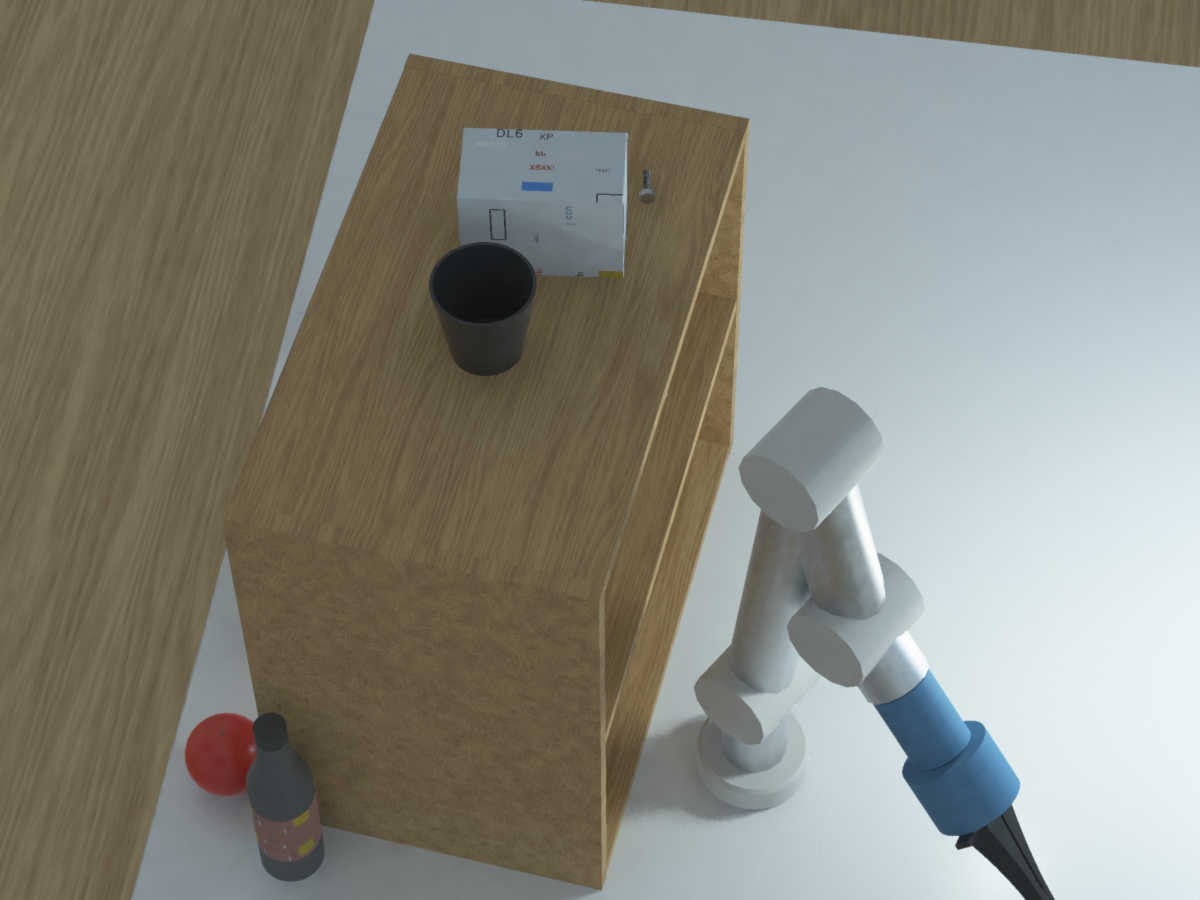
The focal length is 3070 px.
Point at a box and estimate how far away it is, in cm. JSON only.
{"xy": [547, 197], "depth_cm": 255.3}
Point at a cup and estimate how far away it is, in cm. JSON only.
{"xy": [484, 305], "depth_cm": 259.2}
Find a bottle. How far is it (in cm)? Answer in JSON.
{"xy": [283, 804], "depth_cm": 273.3}
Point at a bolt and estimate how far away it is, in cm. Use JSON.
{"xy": [647, 192], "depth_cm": 266.8}
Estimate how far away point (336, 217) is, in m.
3.315
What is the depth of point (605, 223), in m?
2.572
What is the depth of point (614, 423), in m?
2.541
